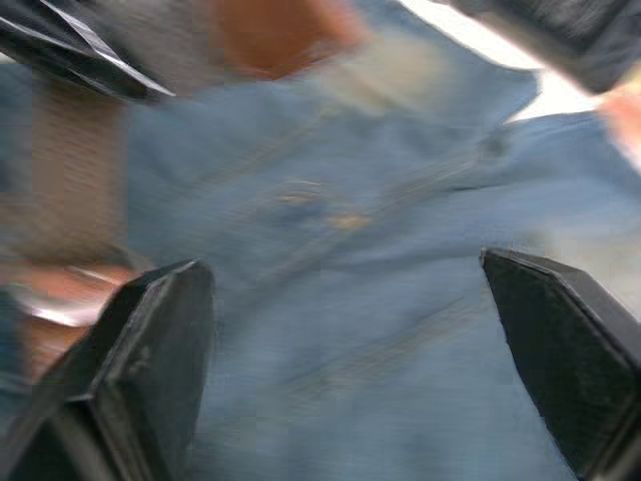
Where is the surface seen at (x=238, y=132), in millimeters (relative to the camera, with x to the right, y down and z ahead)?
(-53, -70, 262)

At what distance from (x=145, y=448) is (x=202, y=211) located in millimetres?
164

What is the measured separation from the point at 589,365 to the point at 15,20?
14.8 centimetres

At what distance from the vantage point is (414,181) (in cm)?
26.3

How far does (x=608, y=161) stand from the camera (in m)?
0.35

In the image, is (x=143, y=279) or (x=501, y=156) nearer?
(x=143, y=279)

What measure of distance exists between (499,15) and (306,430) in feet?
1.64

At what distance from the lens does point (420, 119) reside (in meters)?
0.31

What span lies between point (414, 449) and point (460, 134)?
8.84 inches

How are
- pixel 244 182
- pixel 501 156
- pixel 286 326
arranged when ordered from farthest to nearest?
1. pixel 501 156
2. pixel 244 182
3. pixel 286 326

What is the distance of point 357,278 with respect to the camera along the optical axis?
21.4 centimetres

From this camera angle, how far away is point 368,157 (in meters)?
0.27

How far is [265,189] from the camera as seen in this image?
0.758 feet

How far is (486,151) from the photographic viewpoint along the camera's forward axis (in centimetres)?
29.5

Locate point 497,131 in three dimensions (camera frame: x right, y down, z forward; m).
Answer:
(0.142, -0.085, 0.313)

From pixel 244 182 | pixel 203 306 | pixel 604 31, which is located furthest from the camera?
pixel 604 31

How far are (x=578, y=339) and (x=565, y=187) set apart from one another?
0.29 meters

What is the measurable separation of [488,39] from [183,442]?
0.52 m

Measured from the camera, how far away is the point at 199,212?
0.701 feet

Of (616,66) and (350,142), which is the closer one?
(350,142)

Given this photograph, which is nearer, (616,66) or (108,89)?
(108,89)

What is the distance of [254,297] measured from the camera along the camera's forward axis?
0.19 meters

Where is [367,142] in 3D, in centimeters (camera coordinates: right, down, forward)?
(3.4, -6.8, 28.2)
